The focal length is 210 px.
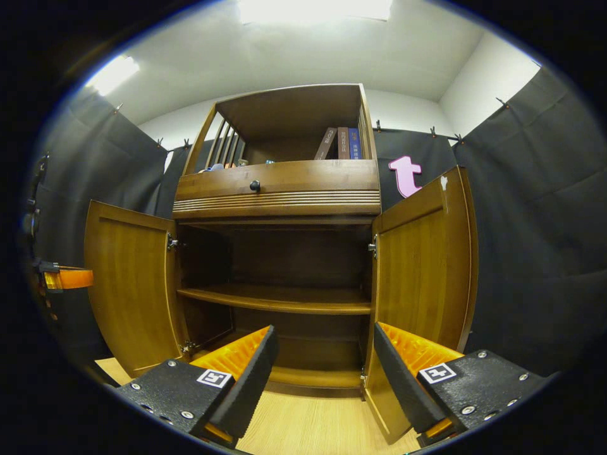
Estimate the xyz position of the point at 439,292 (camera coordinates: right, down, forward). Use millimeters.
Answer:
(136, 74, 160)

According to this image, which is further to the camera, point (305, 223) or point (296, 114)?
point (296, 114)

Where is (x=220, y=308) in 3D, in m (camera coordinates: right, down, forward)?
(-0.345, 0.368, 0.716)

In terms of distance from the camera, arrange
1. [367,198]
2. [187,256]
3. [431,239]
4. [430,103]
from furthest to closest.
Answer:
[430,103] > [187,256] > [367,198] > [431,239]

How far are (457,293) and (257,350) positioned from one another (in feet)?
0.55

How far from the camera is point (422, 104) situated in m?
1.66

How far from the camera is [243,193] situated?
1.544ft

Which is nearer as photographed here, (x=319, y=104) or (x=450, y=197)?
(x=450, y=197)

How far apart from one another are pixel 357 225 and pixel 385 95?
233.7 cm

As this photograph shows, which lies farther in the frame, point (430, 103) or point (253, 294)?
point (430, 103)

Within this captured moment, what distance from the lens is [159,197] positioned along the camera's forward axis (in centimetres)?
101.4

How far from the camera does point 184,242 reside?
21.25 inches

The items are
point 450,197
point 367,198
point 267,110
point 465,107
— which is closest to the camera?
point 450,197

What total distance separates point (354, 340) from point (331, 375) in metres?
0.30

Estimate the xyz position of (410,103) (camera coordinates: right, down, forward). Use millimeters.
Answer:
(1187, -1667, 1681)

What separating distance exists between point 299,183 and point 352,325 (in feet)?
2.25

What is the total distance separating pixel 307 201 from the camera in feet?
1.44

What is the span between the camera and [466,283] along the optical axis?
0.12 m

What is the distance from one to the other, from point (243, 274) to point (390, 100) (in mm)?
2432

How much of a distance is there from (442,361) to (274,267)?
2.581ft

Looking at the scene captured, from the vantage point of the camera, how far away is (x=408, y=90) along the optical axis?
168.2 cm

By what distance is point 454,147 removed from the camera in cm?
98.1

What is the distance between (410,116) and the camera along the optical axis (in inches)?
63.88
